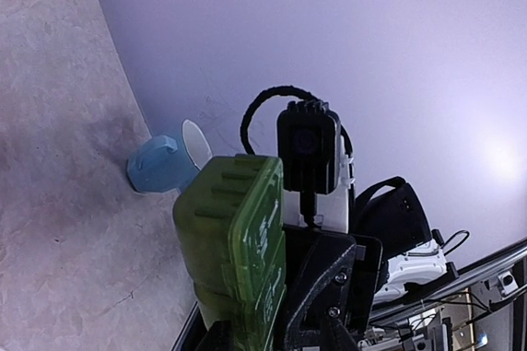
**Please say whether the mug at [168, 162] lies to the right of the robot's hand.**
no

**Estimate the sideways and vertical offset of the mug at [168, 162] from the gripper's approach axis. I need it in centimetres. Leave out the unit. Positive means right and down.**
(-13.6, 8.2)

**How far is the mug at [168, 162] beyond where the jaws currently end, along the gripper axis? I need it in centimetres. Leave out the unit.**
31.1

